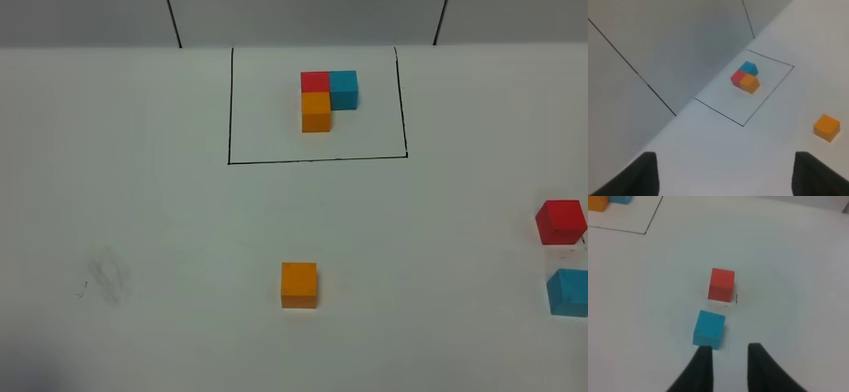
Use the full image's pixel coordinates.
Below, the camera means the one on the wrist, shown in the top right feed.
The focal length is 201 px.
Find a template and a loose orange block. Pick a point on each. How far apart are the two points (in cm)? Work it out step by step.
Template: at (739, 104), depth ~ 50.5 cm
Loose orange block: at (826, 128), depth ~ 36.7 cm
Offset across the image ~ 14.6 cm
Depth offset = 50.5 - 36.7 = 13.8 cm
Distance = sqrt(offset across the image**2 + depth offset**2) = sqrt(14.6**2 + 13.8**2) = 20.1 cm
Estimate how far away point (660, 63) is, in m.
0.466
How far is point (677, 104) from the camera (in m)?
0.540
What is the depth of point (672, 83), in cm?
50.7
